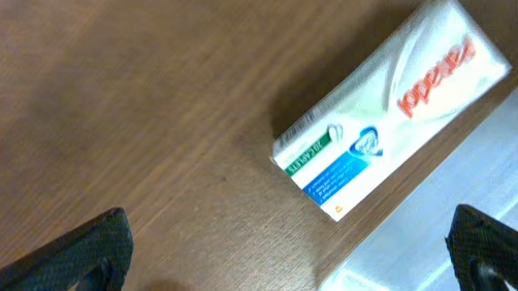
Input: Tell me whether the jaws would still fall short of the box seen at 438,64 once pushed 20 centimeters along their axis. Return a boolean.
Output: False
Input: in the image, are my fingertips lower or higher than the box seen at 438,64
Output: Lower
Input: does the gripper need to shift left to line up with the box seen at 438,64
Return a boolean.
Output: False
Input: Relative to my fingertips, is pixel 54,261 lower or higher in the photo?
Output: Lower
